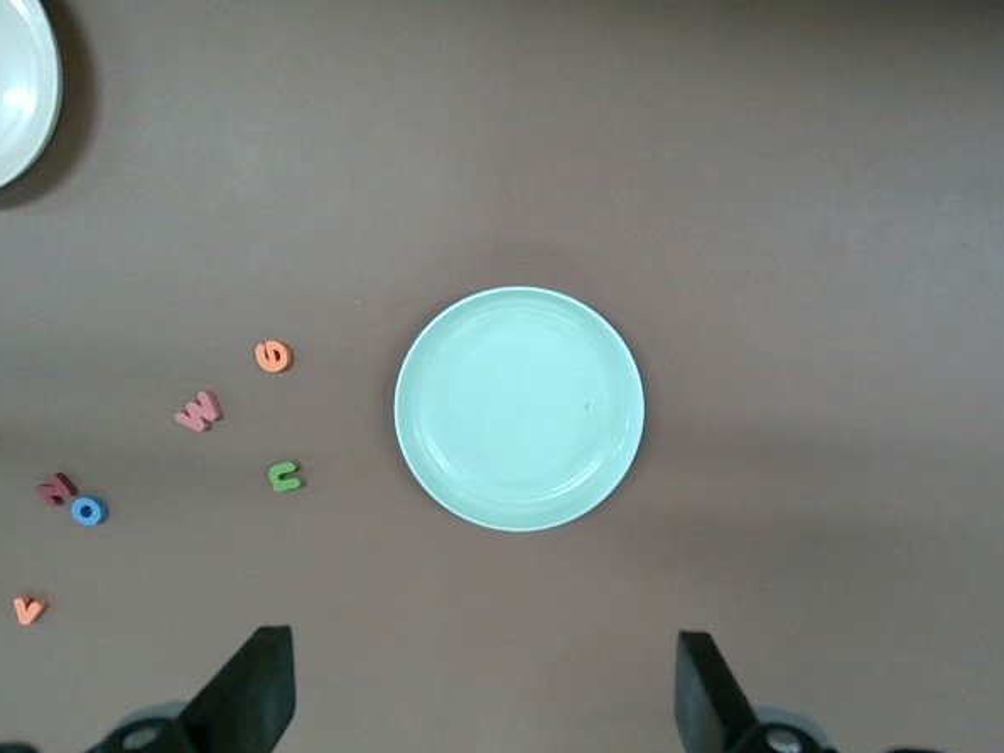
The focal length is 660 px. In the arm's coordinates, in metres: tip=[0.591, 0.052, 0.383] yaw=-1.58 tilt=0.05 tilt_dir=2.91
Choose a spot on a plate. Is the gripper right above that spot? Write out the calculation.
Plate: at (520, 409)
Where the gripper would land: (521, 403)
Offset right in the picture ≈ -0.001 m
Offset up in the picture ≈ -0.005 m
Picture right, in the arm's axes = (cos(yaw), sin(yaw)) = (cos(-1.58), sin(-1.58)) = (-0.009, -1.000)
Picture up, in the arm's axes = (-sin(yaw), cos(yaw)) = (1.000, -0.009)
Move = offset right × picture right + offset up × picture up = -0.001 × (-0.009, -1.000) + (-0.005) × (1.000, -0.009) = (-0.005, 0.001) m
New position = tip + move = (0.591, 0.052) + (-0.005, 0.001) = (0.586, 0.053) m
Length of the move = √((-0.005)² + 0.001²) = 0.005 m
Lined up (within 0.02 m)? 0.005 < 0.02, so yes
